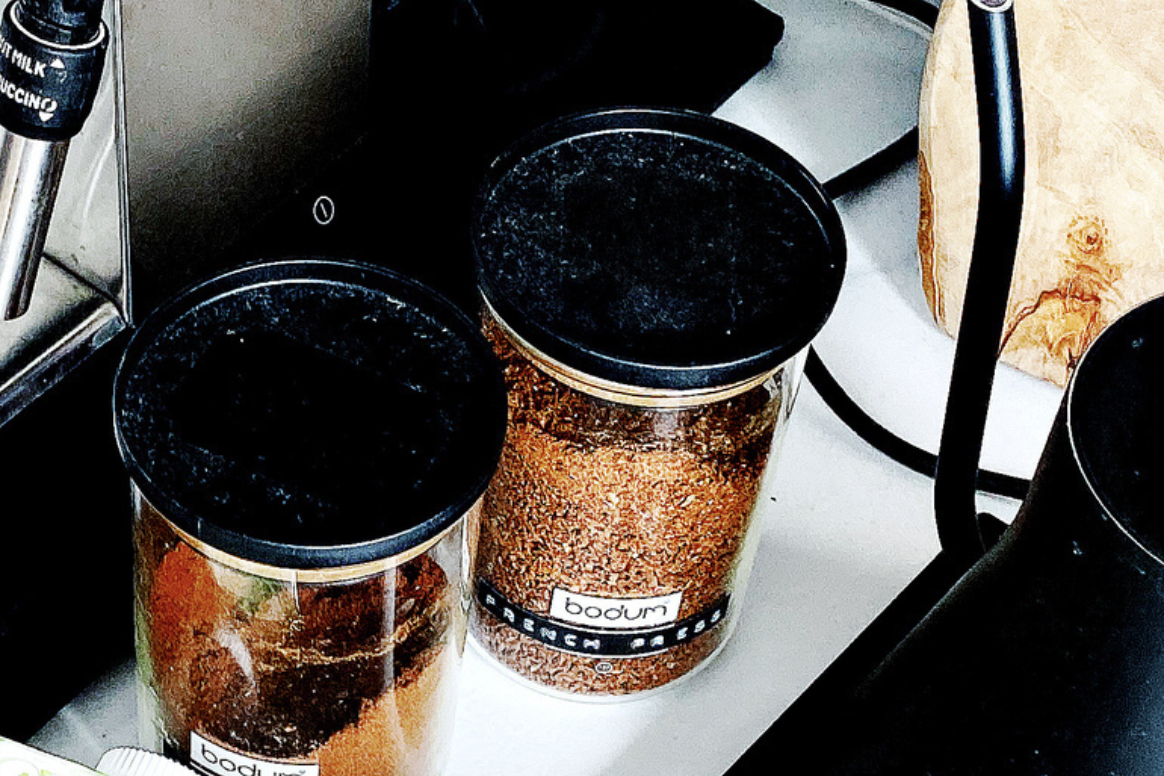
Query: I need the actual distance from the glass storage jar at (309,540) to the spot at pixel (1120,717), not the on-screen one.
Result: 6.9 inches
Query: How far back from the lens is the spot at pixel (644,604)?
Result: 36.7 inches
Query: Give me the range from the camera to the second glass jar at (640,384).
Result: 33.7 inches
